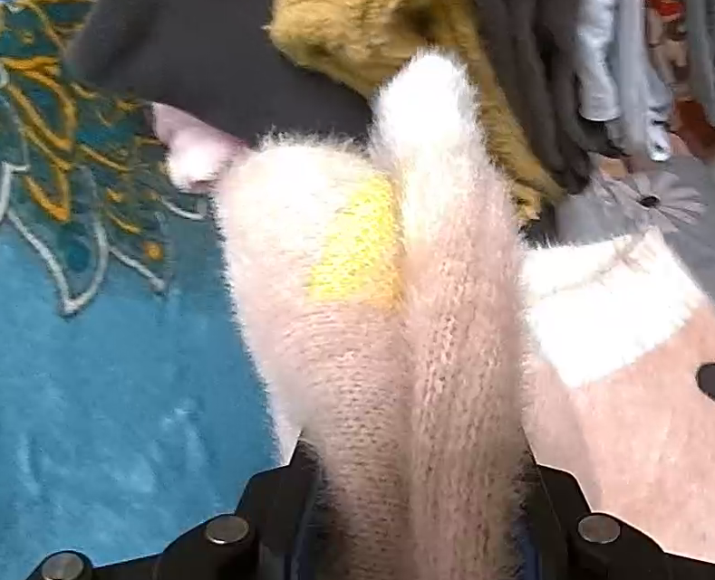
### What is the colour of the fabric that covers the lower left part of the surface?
Teal blue

### If I drew a straight line from the fuzzy pink sweater at (396,328) to pixel (135,21), how long would it be?
roughly 12.0 cm

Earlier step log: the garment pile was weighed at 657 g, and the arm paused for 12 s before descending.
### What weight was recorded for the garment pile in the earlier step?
657 g

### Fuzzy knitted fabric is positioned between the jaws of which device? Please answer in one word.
Gripper

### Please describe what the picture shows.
The picture shows a black gripper at a fuzzy, pale pink knitted item with a yellow patch, with other garments and a patterned teal fabric lying around it.

